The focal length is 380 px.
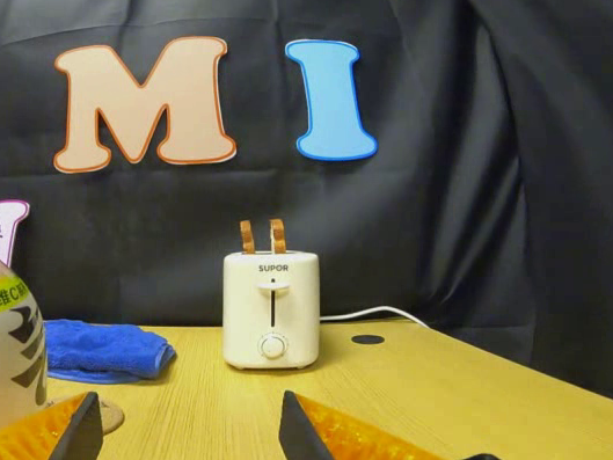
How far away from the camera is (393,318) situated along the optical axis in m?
0.798

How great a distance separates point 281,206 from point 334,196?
0.376 ft

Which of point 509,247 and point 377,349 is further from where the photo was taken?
point 509,247

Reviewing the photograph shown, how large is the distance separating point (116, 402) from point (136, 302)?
0.410 metres

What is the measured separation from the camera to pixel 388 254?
77.3 centimetres

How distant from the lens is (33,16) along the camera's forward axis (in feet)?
1.960

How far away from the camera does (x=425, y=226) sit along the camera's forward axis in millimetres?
785

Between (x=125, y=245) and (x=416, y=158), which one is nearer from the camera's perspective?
(x=125, y=245)

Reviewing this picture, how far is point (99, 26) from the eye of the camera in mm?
634

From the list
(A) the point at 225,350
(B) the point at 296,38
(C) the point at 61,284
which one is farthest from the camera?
(B) the point at 296,38

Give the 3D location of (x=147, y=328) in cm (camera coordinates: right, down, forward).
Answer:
(-30.9, 22.8, 65.9)

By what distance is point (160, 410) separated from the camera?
1.032 feet

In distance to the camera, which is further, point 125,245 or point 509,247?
point 509,247

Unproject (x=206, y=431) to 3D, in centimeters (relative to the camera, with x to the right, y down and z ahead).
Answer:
(-7.8, 21.3, 28.4)

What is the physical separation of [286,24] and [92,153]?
0.551 m

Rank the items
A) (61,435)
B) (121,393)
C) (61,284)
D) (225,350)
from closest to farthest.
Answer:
(61,435) → (121,393) → (225,350) → (61,284)

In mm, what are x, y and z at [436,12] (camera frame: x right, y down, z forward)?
(409, -646, 795)

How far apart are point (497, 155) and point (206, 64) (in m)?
0.693

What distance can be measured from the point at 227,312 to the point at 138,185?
0.384 meters

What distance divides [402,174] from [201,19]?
59.3 centimetres

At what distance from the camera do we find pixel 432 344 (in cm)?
58.0

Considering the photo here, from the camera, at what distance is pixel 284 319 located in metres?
0.455

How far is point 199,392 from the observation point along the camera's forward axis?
0.376m
